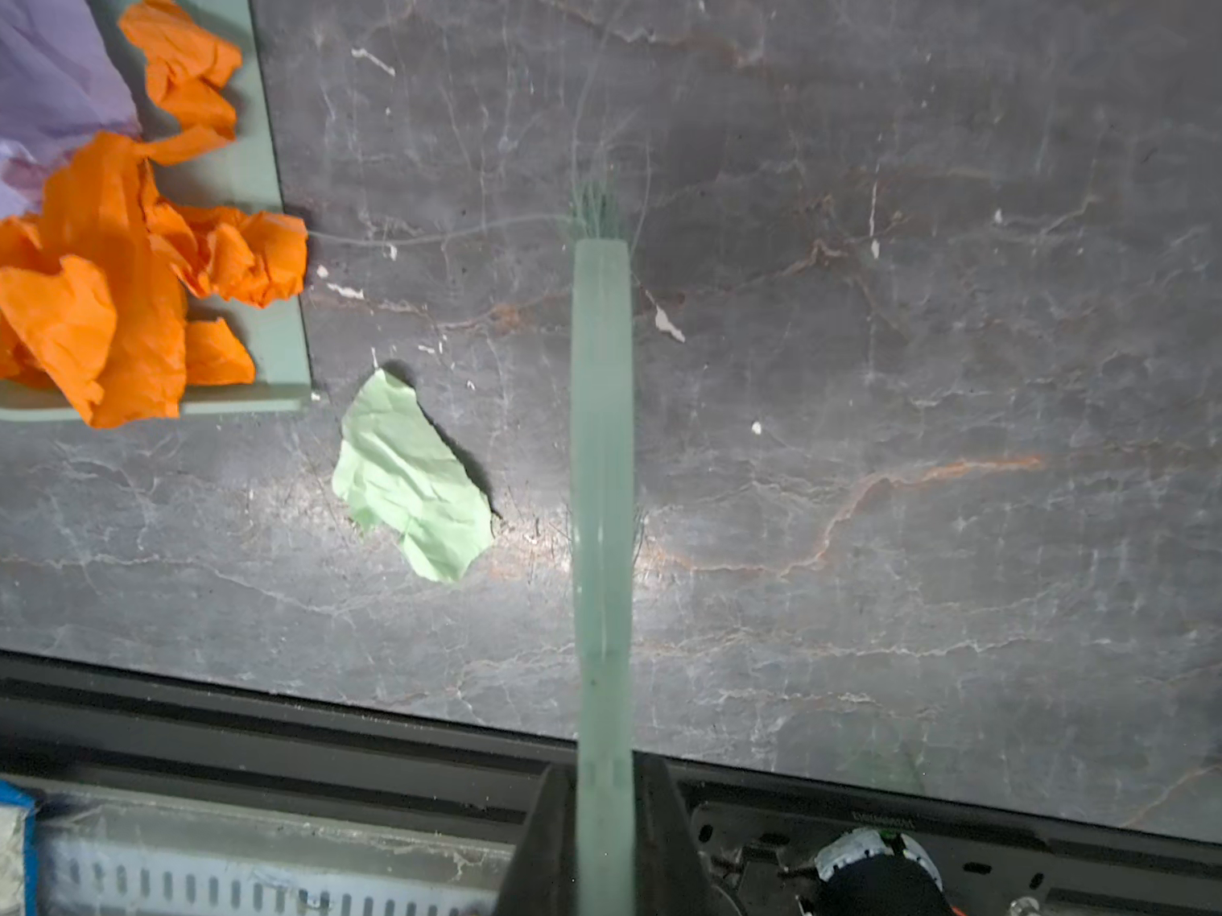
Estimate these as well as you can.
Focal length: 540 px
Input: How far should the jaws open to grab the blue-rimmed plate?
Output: not in the image
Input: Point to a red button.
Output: not in view
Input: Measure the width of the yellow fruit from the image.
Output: not in the image
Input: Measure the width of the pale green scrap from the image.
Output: 0.055 m
